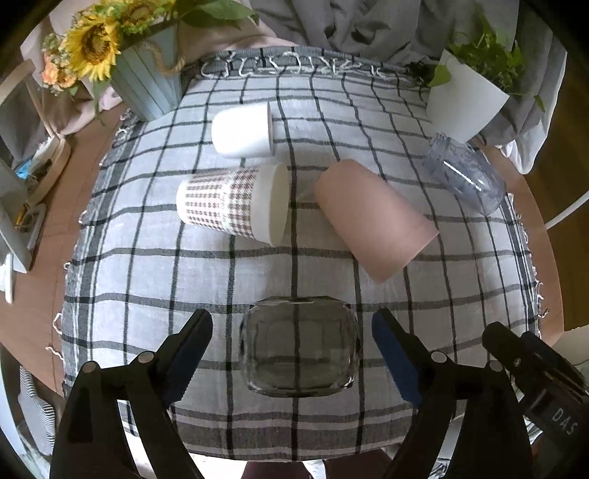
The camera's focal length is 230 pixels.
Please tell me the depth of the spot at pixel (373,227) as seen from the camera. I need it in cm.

16.7

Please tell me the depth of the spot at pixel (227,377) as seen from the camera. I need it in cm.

17.3

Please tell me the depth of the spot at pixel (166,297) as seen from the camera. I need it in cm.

19.6

